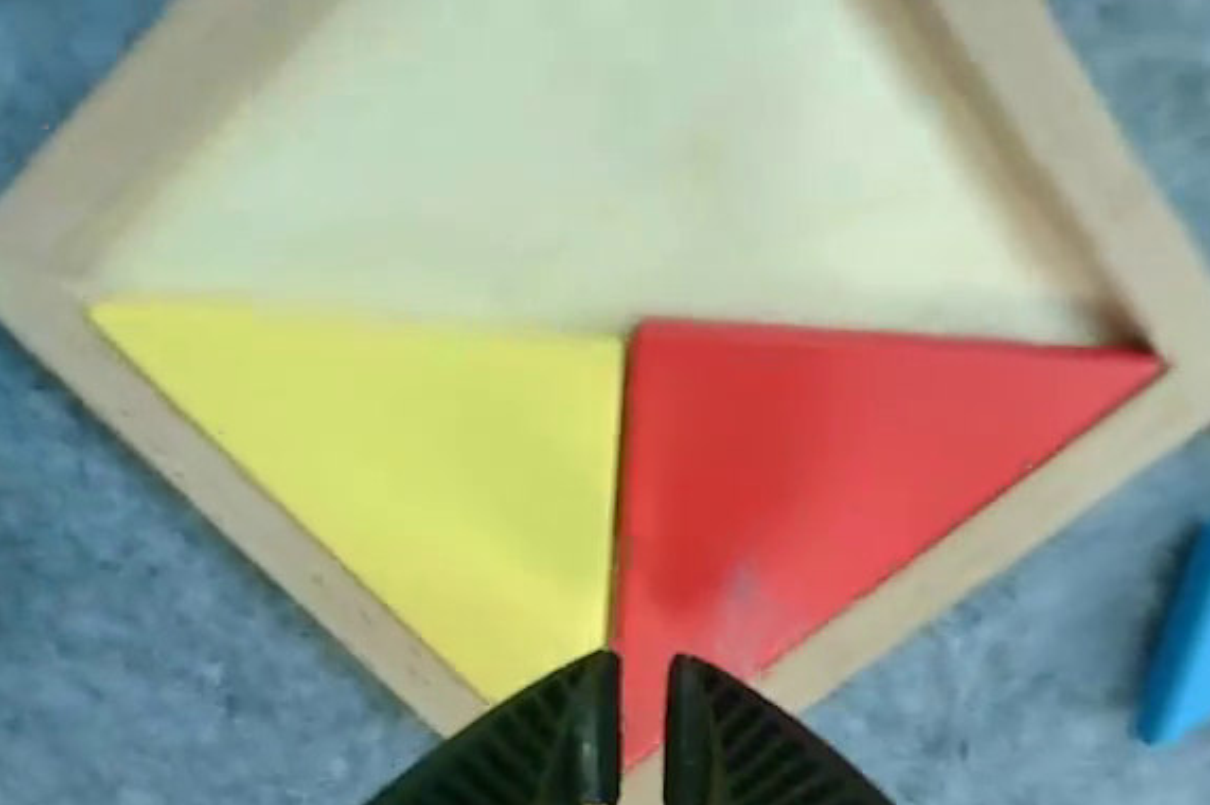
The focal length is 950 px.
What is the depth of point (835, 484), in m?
0.13
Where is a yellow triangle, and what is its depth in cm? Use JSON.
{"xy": [443, 454], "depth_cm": 12.6}
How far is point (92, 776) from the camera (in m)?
0.15
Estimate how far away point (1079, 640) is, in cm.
14.5
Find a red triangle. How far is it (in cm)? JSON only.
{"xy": [797, 460], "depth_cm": 12.6}
